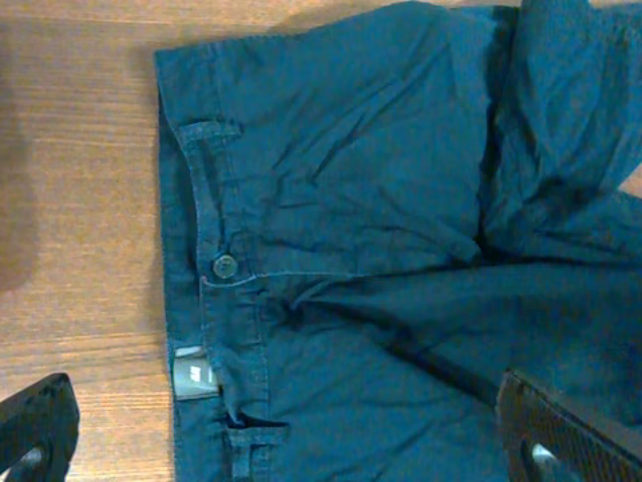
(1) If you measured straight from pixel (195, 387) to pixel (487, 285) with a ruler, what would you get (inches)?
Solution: About 8.8 in
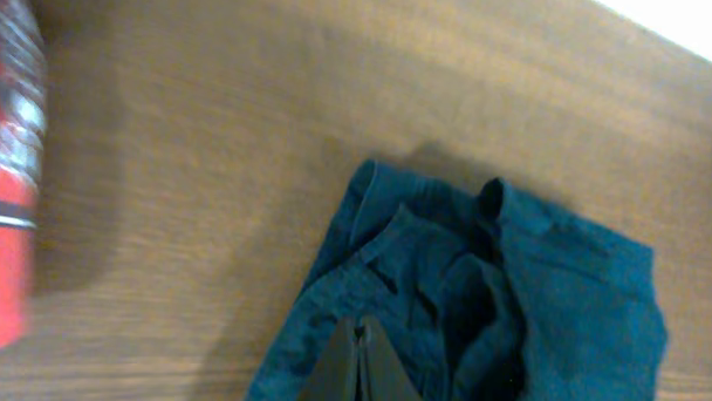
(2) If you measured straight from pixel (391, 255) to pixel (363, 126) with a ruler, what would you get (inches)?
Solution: About 3.9 in
